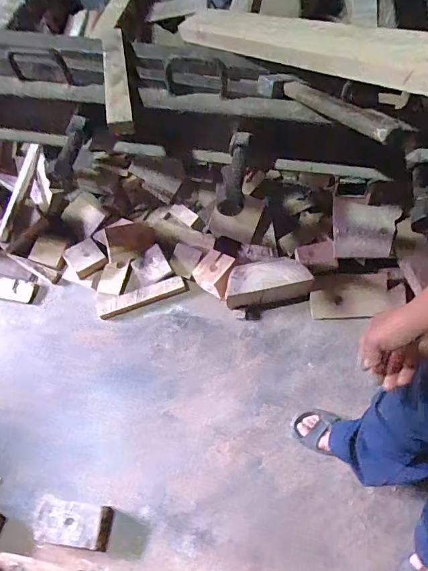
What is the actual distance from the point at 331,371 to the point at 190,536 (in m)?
0.629

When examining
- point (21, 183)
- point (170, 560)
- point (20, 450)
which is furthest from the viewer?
point (21, 183)

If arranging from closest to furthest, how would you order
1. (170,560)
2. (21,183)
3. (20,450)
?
(170,560)
(20,450)
(21,183)

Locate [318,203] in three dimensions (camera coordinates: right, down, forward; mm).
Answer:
(370, -287, 1437)

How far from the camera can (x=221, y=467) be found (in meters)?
1.187

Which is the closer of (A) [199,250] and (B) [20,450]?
(B) [20,450]

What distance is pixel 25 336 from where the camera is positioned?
139.8cm

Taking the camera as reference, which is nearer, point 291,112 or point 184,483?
point 291,112

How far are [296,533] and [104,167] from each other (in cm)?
130.2

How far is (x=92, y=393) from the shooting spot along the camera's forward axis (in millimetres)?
1261

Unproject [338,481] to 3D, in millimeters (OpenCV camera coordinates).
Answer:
(348, 549, 1142)

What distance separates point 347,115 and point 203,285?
2.790 ft

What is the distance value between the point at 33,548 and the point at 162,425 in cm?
45.2

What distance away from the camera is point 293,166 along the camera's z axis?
81.4cm

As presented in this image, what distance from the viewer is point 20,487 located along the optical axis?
1.172 m

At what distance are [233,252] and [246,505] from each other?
0.806 meters

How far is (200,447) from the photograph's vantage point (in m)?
1.210

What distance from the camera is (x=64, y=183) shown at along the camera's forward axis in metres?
1.469

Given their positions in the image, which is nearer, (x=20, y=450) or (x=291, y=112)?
(x=291, y=112)

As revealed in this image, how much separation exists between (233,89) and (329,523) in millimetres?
1102

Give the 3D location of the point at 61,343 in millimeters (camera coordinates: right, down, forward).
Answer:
(-510, 194, 1365)

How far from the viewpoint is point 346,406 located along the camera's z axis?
1.248m

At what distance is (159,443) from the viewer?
1.216 meters
